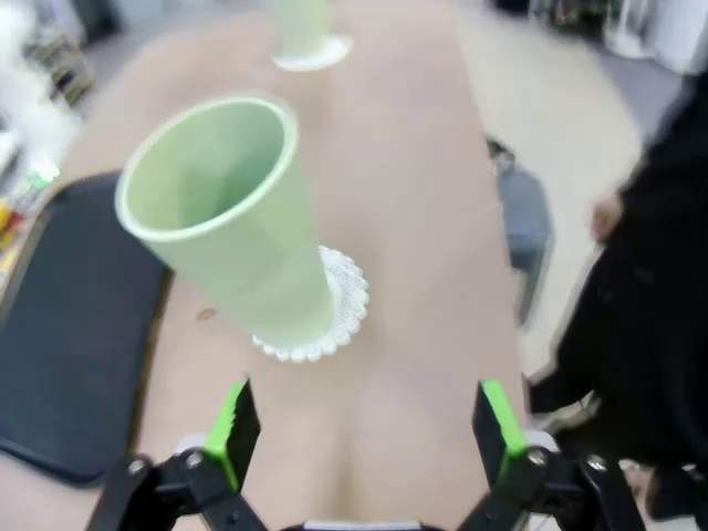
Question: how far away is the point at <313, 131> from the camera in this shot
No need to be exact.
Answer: about 0.41 m

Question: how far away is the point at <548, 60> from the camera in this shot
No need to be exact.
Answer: about 1.85 m

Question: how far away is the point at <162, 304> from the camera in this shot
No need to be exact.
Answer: about 0.32 m

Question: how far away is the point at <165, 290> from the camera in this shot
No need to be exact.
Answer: about 0.33 m

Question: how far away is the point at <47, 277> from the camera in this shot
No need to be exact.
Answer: about 0.36 m

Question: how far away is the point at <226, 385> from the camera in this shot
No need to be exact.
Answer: about 0.28 m

